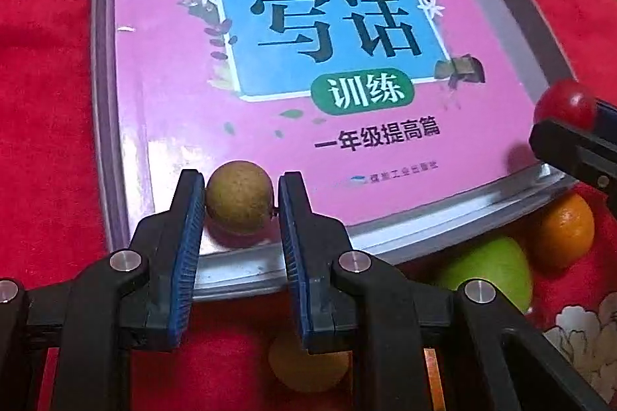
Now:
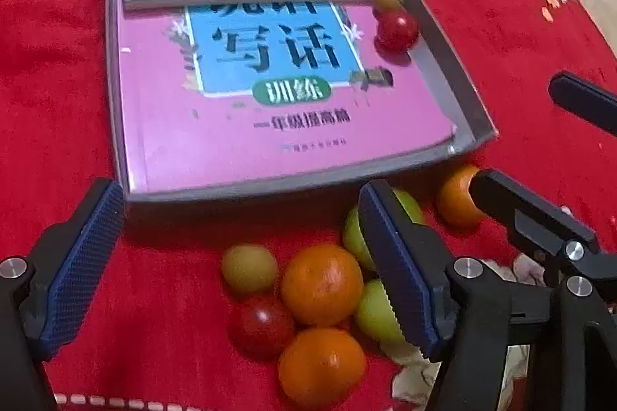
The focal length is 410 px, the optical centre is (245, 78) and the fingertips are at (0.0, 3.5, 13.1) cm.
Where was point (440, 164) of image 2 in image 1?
[553, 200]
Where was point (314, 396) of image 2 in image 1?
out of view
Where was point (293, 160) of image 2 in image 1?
[369, 198]
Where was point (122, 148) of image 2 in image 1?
[119, 183]
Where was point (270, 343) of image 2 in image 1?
out of view
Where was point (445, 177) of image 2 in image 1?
[551, 210]
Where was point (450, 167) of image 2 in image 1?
[559, 199]
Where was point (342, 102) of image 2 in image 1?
[429, 106]
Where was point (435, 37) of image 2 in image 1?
[528, 16]
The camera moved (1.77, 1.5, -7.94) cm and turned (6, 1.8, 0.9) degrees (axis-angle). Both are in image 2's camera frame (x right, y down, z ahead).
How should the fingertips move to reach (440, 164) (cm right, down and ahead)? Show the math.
Same point in image 1: (553, 200)
Lens distortion: too large to triangulate
Depth by eye ~ 23.4 cm
Right of the camera ~ 12.3 cm
Down from the camera ~ 5.4 cm
From the fingertips = (right, down, depth) - fingertips = (12.3, 5.4, 23.4) - (0.0, 3.5, 13.1) = (12.3, 1.9, 10.3) cm
Between the fingers? no
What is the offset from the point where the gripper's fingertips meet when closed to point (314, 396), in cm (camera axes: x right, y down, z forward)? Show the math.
Same point in image 1: out of view, so can't triangulate
Depth by eye ~ 14.0 cm
Right of the camera ~ 3.1 cm
Down from the camera ~ 14.2 cm
From the fingertips = (right, down, depth) - fingertips = (3.1, 14.2, 14.0) - (0.0, 3.5, 13.1) = (3.1, 10.7, 0.9) cm
Between the fingers? no
